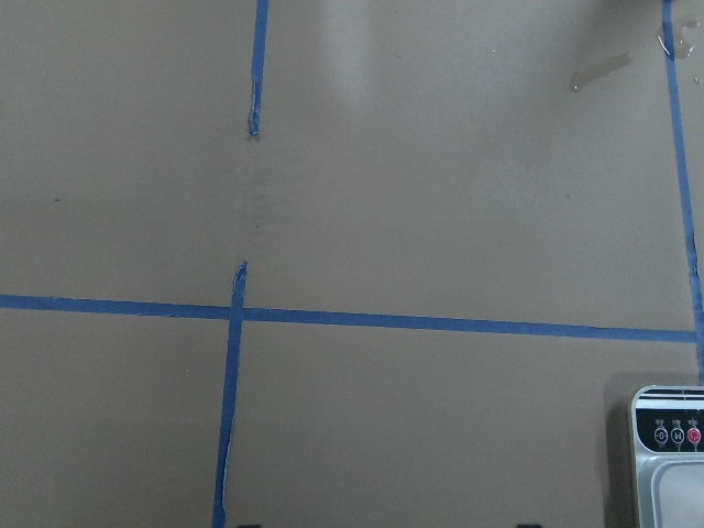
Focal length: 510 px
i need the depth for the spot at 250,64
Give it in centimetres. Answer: Approx. 43.8 centimetres
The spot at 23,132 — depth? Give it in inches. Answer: Approx. 15.8 inches
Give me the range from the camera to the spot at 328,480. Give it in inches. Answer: Approx. 15.1 inches
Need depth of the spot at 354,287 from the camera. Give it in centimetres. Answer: Approx. 41.4 centimetres
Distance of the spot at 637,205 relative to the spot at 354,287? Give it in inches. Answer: Approx. 10.7 inches
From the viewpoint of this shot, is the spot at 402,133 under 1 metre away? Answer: Yes
